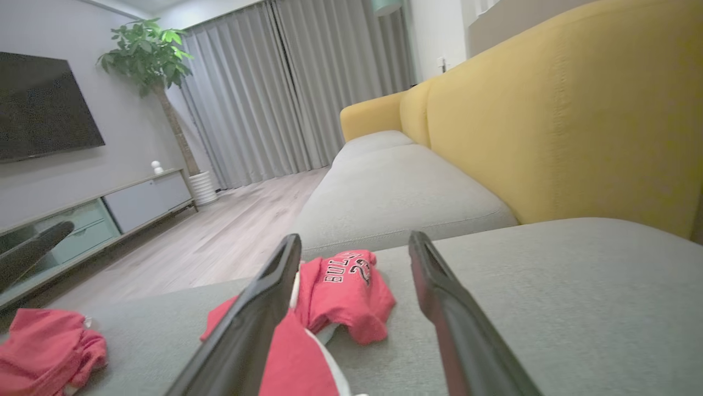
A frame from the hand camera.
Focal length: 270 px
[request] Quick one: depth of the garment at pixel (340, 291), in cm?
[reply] Somewhere near 27.1 cm.
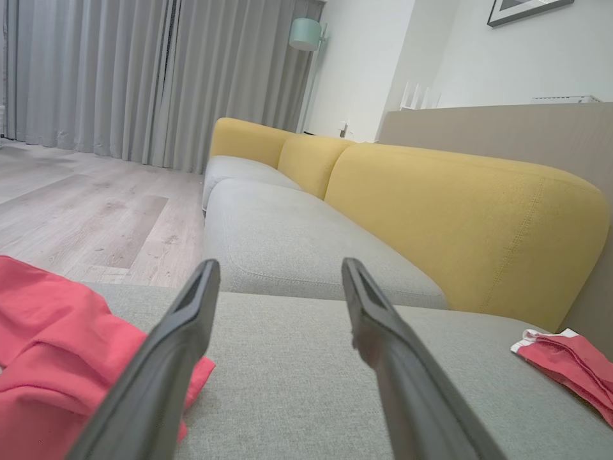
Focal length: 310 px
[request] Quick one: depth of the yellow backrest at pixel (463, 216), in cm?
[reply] Somewhere near 83.9 cm.
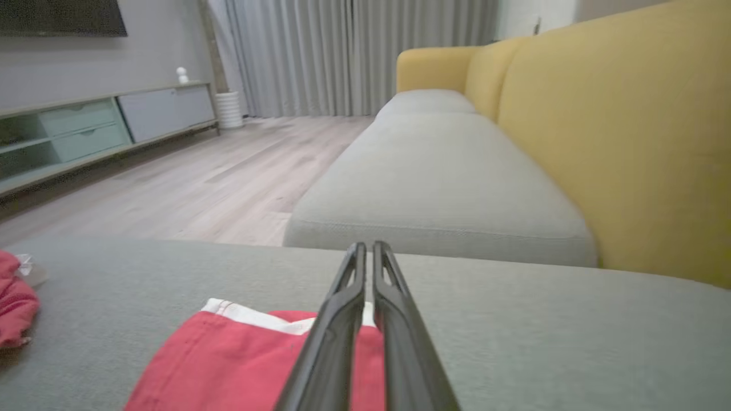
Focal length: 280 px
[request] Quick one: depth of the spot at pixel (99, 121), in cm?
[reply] Somewhere near 169.3 cm.
